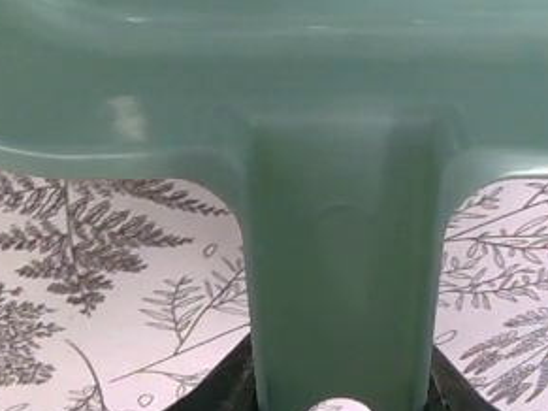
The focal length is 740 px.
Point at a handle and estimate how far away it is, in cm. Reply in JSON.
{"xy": [345, 215], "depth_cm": 9.9}
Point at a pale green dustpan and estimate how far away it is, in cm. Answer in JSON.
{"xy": [322, 23], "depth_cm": 11.9}
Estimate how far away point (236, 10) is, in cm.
11.8
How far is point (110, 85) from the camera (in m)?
0.10
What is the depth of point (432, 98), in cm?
10.1
